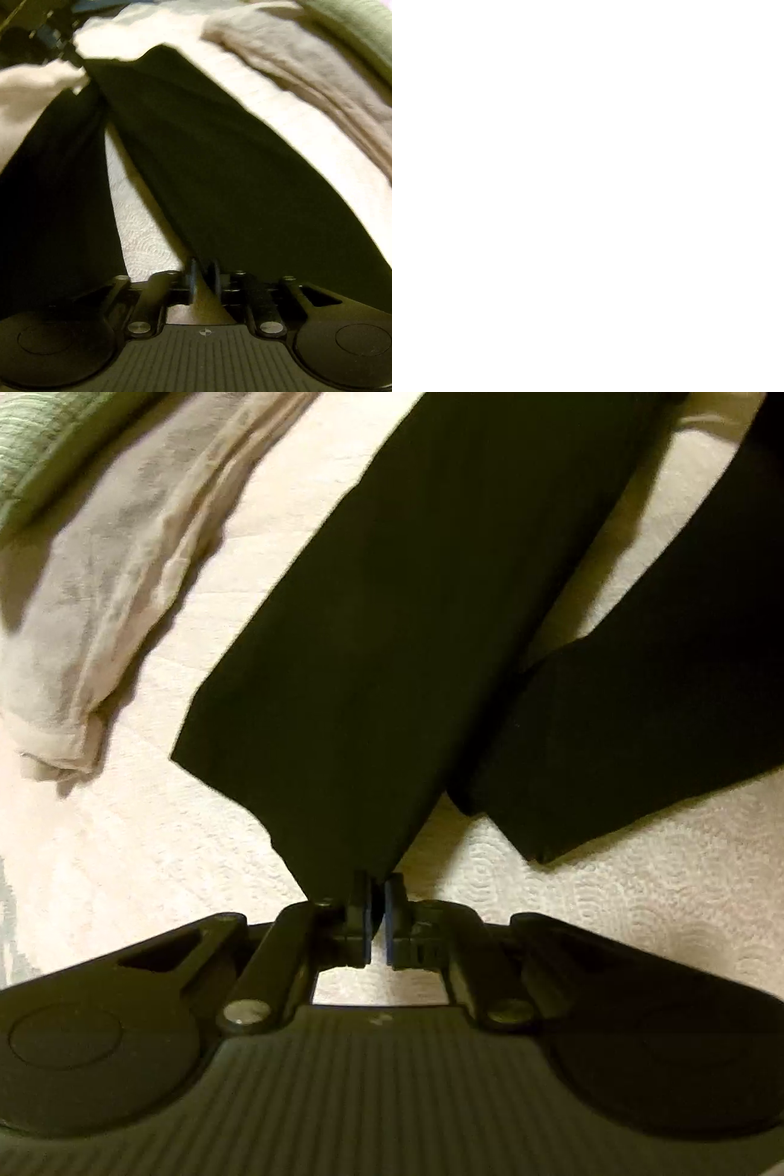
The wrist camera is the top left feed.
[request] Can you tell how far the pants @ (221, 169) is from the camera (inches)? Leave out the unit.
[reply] 8.1
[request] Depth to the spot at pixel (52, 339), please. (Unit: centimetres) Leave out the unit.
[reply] 4.3
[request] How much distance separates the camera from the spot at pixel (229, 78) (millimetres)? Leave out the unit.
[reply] 368
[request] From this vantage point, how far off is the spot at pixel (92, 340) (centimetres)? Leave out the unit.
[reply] 4.7
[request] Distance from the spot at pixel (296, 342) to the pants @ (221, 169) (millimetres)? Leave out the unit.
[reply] 171
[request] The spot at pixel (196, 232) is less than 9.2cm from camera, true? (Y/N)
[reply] N
